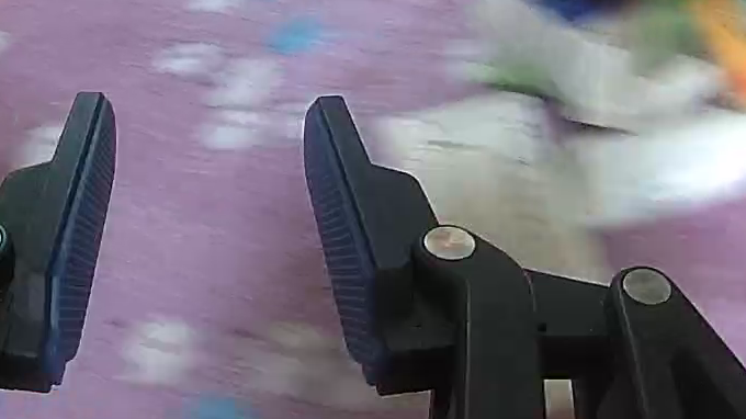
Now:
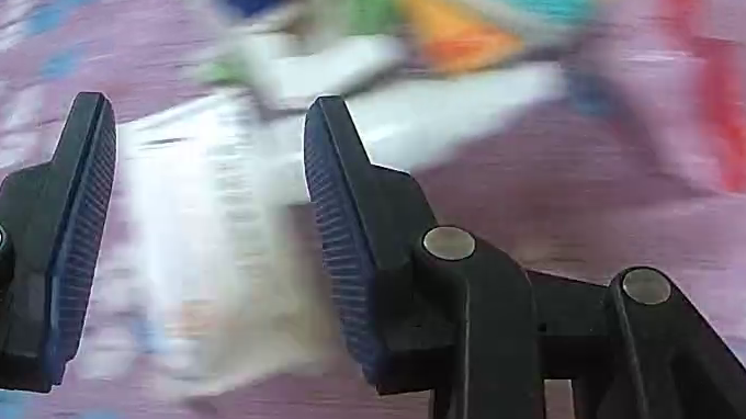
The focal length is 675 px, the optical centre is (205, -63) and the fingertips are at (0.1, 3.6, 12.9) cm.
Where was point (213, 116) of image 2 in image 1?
[498, 122]
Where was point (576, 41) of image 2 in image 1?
out of view
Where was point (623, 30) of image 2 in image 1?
out of view
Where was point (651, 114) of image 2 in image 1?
out of view
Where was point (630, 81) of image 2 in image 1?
out of view
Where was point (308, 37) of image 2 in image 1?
[633, 52]
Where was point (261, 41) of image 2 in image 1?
[586, 49]
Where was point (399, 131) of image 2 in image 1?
[695, 159]
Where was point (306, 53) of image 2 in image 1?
[627, 68]
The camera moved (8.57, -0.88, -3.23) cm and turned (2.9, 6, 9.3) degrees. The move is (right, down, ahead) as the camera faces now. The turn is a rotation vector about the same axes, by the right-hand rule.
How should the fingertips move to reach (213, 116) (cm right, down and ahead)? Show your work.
Same point in image 1: (498, 122)
Lens distortion: too large to triangulate
Estimated depth: about 24.7 cm
Right of the camera: about 0.3 cm
Down from the camera: about 6.7 cm
Offset = (right, down, depth) - fingertips = (0.3, 6.7, 24.7) - (0.1, 3.6, 12.9) = (0.2, 3.1, 11.8) cm
Between the fingers? no
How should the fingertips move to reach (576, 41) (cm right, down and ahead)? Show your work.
Same point in image 1: out of view, so can't triangulate
Estimated depth: about 18.8 cm
Right of the camera: about 11.7 cm
Down from the camera: about 3.3 cm
Offset = (right, down, depth) - fingertips = (11.7, 3.3, 18.8) - (0.1, 3.6, 12.9) = (11.6, -0.3, 5.9) cm
Between the fingers? no
